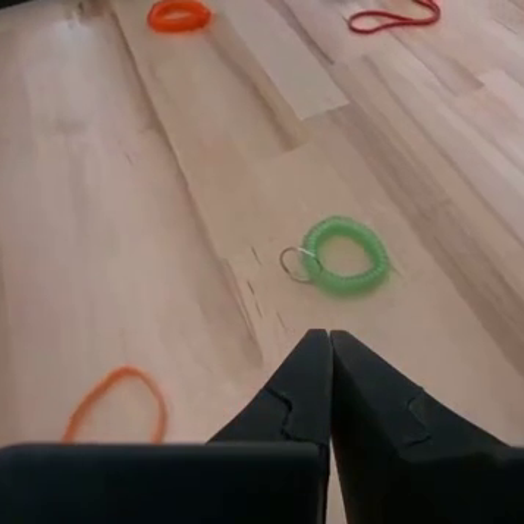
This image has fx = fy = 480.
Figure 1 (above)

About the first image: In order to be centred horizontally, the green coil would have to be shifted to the left.
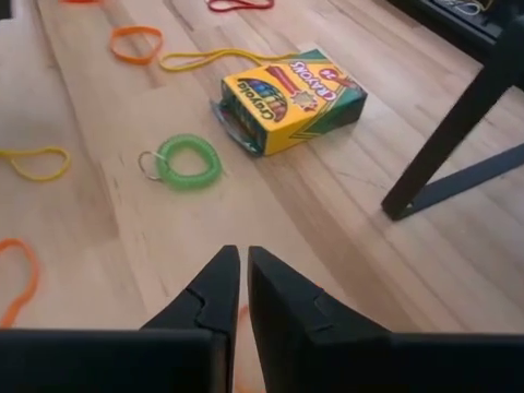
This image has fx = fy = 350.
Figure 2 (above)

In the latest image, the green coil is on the left.
